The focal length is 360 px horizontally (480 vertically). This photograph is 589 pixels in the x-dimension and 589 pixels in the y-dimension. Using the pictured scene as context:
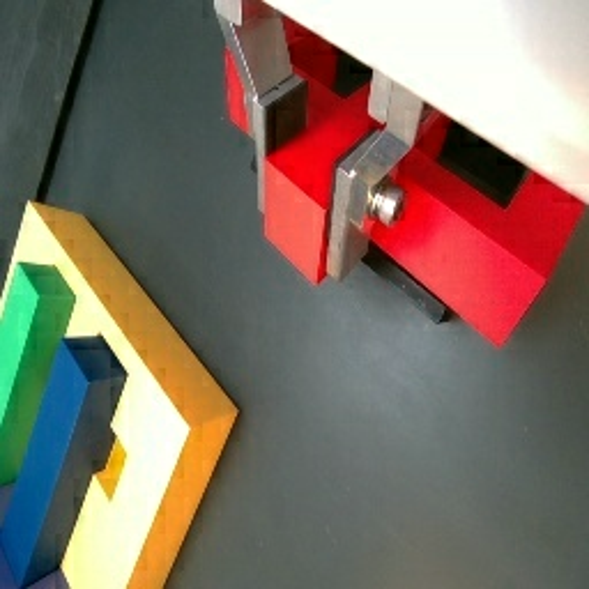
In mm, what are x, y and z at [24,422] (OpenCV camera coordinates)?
(-210, 75, 284)

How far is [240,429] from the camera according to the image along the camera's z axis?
26.4cm

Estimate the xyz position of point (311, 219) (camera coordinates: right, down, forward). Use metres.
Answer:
(0.009, -0.022, 0.137)

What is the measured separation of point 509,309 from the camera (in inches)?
5.14

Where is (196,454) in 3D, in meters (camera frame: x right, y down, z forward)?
(-0.060, 0.077, 0.236)

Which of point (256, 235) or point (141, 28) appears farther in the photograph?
point (141, 28)

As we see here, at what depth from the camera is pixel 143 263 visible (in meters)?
0.318

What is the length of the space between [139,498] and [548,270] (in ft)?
0.796

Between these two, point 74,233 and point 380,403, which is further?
point 74,233

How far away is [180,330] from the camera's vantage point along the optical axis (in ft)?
0.965

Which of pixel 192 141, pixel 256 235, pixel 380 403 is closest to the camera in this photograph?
pixel 380 403

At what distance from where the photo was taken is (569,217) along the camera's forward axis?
140 millimetres

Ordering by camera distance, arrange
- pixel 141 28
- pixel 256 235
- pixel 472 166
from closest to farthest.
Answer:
pixel 472 166
pixel 256 235
pixel 141 28

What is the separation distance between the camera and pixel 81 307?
27.1cm

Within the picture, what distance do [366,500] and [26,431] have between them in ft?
0.885

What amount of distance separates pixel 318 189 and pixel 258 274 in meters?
0.129

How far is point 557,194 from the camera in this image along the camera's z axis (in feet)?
0.471

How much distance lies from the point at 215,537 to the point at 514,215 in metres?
0.252

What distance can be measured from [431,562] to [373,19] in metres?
0.210

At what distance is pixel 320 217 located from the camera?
13.4 cm

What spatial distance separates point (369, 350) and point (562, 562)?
120 mm

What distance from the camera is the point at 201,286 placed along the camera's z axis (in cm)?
28.6

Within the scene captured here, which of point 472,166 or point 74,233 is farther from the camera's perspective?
point 74,233
